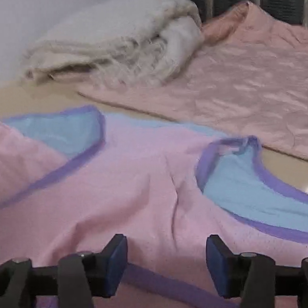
A string stretched from the spot at pixel (104, 170) to the spot at pixel (20, 293) would measure 19.7 cm.
The estimated depth of the spot at pixel (59, 100) from the camera is 44.1 cm.
The range from the camera to the spot at pixel (244, 106) is 35.4 cm.
Between the spot at pixel (20, 293) and the spot at pixel (44, 93), the one more in the foreground is the spot at pixel (20, 293).
The camera sees the spot at pixel (282, 216) at a depth of 20.2 cm.
The direct distance between the spot at pixel (44, 93) and the spot at pixel (59, 100) works out to 5.9 cm.
The distance from the camera to the spot at pixel (56, 98) comes out to 45.1 cm.
The 3D distance between the spot at pixel (282, 216) and the spot at pixel (244, 106) comes to 18.6 cm.
